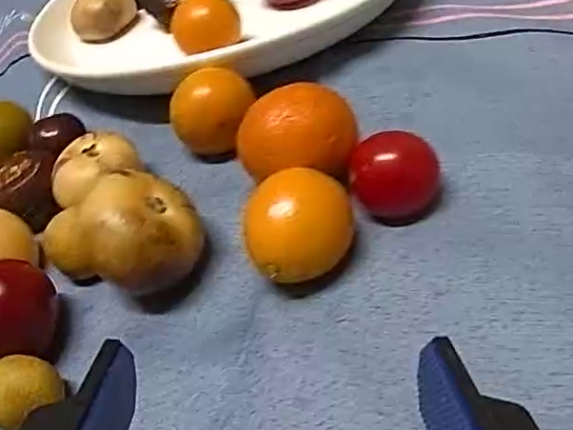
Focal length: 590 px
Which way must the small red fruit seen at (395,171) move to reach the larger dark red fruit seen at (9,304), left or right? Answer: left
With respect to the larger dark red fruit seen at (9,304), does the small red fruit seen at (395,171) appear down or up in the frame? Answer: up
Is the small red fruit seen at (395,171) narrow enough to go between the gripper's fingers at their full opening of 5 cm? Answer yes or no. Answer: yes
